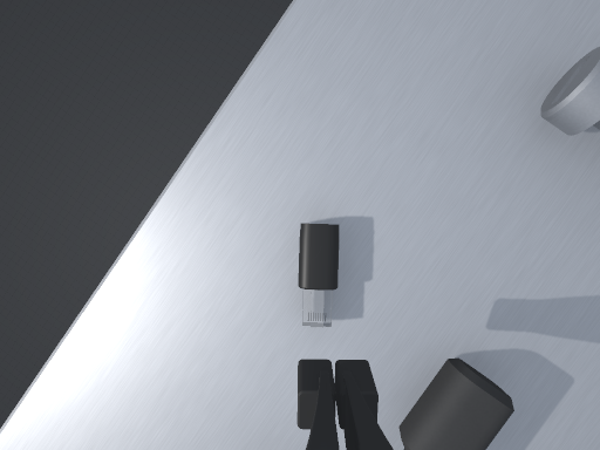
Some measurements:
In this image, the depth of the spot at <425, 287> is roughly 6.7 in.
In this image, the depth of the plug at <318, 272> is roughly 6.3 in.
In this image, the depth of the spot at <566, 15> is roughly 6.5 in.
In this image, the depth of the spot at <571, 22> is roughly 6.5 in.
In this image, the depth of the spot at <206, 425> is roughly 6.9 in.
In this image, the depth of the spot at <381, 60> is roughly 6.7 in.
